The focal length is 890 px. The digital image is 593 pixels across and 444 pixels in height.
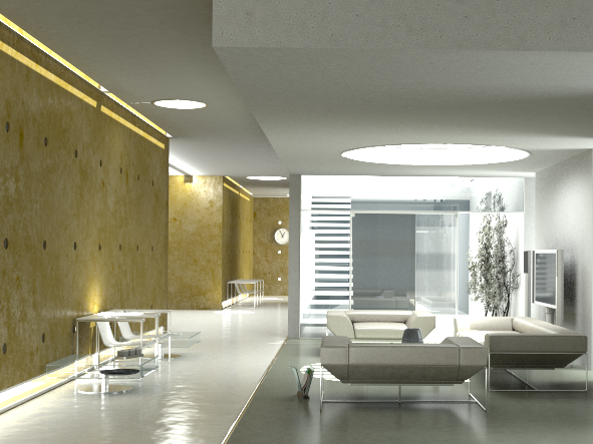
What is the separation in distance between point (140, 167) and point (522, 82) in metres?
7.44

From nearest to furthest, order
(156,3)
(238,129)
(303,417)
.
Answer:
(156,3)
(303,417)
(238,129)

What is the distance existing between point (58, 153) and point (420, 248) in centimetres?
705

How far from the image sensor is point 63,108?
9.40 metres

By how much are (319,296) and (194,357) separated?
333cm

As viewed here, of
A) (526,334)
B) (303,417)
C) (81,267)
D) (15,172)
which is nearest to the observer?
(303,417)

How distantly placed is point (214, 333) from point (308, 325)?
6.07ft

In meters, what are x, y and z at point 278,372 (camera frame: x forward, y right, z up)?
(10.38, -0.21, -1.76)

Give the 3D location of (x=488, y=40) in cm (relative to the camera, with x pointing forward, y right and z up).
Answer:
(568, 123, 117)

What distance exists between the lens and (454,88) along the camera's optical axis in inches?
275

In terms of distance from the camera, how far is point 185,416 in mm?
7563

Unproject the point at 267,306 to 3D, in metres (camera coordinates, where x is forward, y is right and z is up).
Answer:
(23.69, -0.76, -2.24)

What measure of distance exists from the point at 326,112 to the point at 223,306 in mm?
14732

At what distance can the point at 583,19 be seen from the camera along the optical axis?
5654mm

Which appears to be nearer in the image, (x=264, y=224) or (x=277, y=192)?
(x=277, y=192)

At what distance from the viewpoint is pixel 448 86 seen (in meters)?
6.92

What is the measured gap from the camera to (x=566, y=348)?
8878 mm

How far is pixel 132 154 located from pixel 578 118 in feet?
21.1

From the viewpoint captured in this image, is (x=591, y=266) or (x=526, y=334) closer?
(x=526, y=334)

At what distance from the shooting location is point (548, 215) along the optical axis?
1285 centimetres

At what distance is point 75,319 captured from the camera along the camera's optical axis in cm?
983

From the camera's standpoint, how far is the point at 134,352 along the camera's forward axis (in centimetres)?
928

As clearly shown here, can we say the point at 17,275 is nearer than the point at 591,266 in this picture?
Yes
